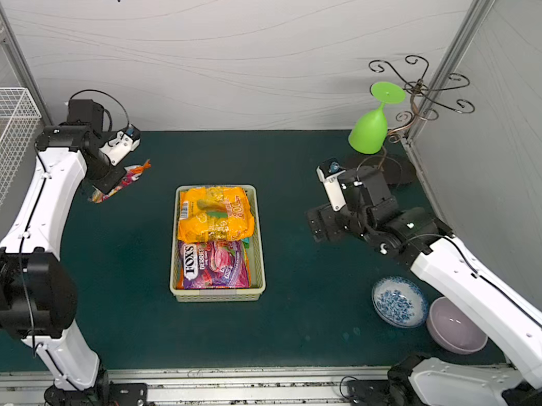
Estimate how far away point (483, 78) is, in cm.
93.5
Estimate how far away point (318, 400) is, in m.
0.771
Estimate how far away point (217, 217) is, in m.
0.917
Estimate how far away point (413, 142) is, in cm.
129.3
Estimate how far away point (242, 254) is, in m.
0.922
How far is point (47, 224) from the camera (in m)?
0.491
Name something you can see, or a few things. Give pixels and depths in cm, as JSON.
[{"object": "yellow candy bag", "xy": [224, 214], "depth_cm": 91.5}, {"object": "pale green plastic basket", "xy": [251, 293], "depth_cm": 85.4}, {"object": "pink purple candy bag", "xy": [202, 264], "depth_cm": 86.8}, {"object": "blue white patterned bowl", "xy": [398, 301], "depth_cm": 87.9}, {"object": "aluminium base rail", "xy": [238, 400], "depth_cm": 76.8}, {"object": "green plastic wine glass", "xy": [367, 135], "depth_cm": 93.6}]
